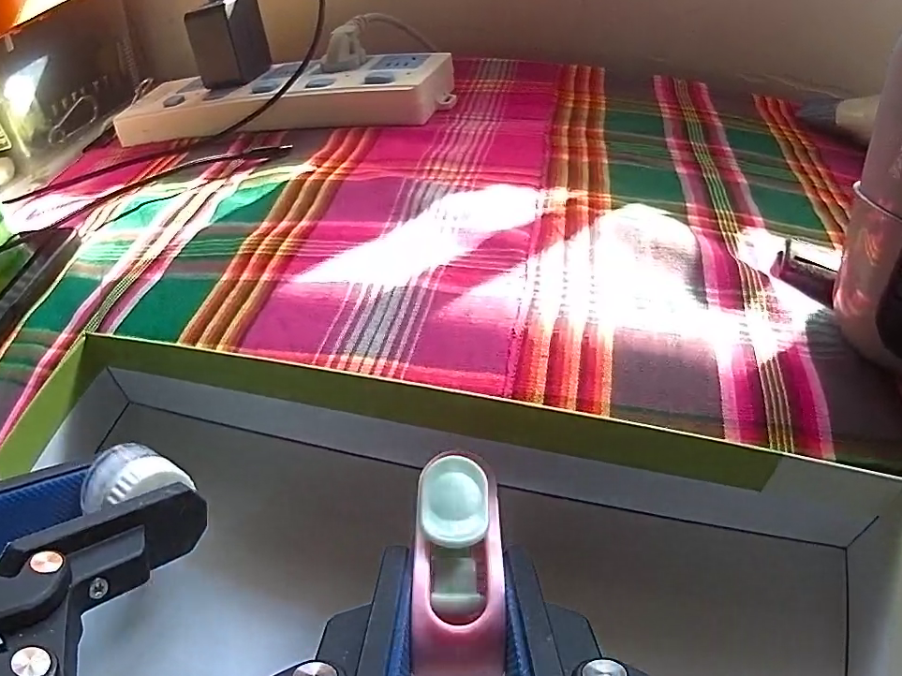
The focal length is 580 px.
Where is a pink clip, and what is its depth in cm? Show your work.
Pixel: (456, 546)
Edges: (412, 567), (503, 567)
Span in pixels = 503 - 412 = 91 px
Physical span ~ 1.8 cm
Depth = focal length * physical span / span in pixels = 580 * 1.8 / 91 = 11.5 cm
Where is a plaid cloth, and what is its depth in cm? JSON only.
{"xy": [566, 242], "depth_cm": 22.4}
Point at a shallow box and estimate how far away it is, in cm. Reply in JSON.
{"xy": [747, 576], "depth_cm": 13.1}
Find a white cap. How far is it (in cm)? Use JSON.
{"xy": [128, 470], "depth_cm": 12.6}
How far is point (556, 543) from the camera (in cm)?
14.3
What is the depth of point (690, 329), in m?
0.189
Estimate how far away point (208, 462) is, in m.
0.167
